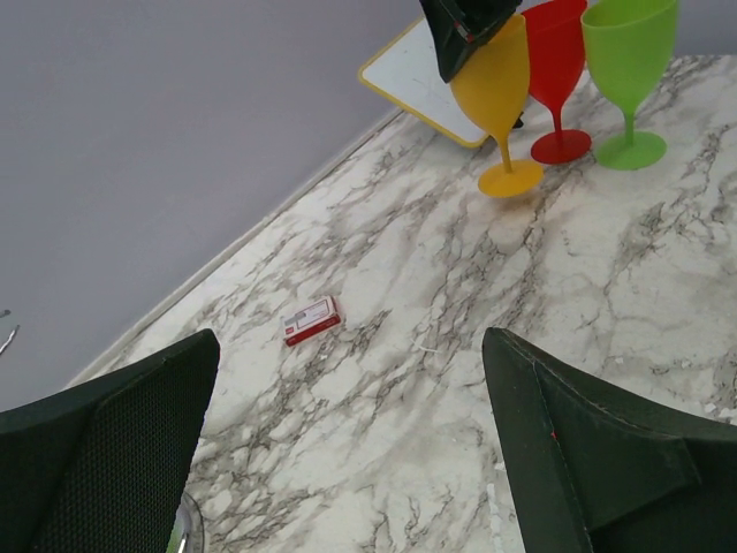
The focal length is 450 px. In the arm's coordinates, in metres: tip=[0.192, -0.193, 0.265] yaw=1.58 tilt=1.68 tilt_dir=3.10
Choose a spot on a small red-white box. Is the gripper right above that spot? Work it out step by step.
Small red-white box: pixel (312, 320)
Spot straight below the gripper: below the image
Gap right in the image ≈ -0.159 m
Gap up in the image ≈ 0.256 m
Image right, in the arm's axes = (cos(yaw), sin(yaw)) = (cos(1.58), sin(1.58)) = (-0.009, 1.000)
Image up, in the arm's axes = (-sin(yaw), cos(yaw)) = (-1.000, -0.009)
Move = gap right × image right + gap up × image up = -0.159 × (-0.009, 1.000) + 0.256 × (-1.000, -0.009) = (-0.255, -0.161) m
Goal = tip + move = (0.192, -0.193) + (-0.255, -0.161) = (-0.063, -0.354) m
Length of the move = √((-0.255)² + (-0.161)²) = 0.302 m
Lined up (within 0.02 m)? 0.302 ≥ 0.02, so no
